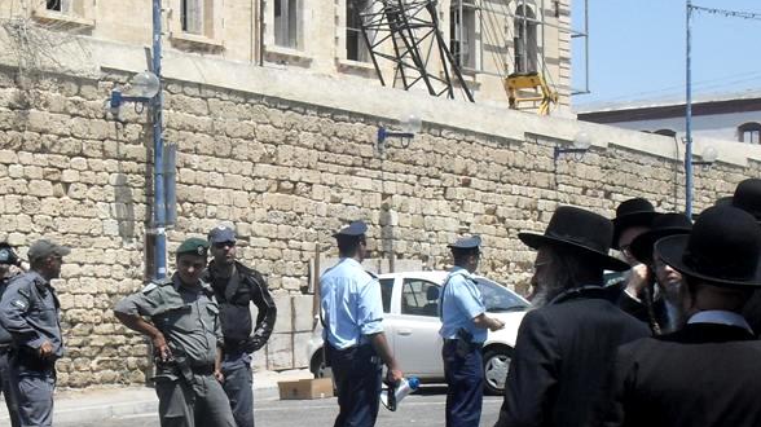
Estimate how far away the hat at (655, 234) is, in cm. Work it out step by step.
Endpoints: (632, 256), (685, 214)
Physical size ≈ 23.8 cm
Size in pixels = √((685 − 632)² + (256 − 214)²) = 68 px
Focal length ≈ 1450 px
Distance from the camera = focal length × physical size / size in pixels = 1450 × 23.8 / 68 = 507.5 cm
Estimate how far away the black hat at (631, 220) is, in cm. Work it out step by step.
Endpoints: (611, 245), (654, 205)
Physical size ≈ 29.2 cm
Size in pixels = √((654 − 611)² + (245 − 205)²) = 59 px
Distance from the camera = focal length × physical size / size in pixels = 1450 × 29.2 / 59 = 717.6 cm
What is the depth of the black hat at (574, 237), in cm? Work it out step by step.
Endpoints: (520, 232), (628, 268)
Physical size ≈ 37.8 cm
Size in pixels = √((628 − 520)² + (268 − 232)²) = 114 px
Distance from the camera = focal length × physical size / size in pixels = 1450 × 37.8 / 114 = 480.8 cm
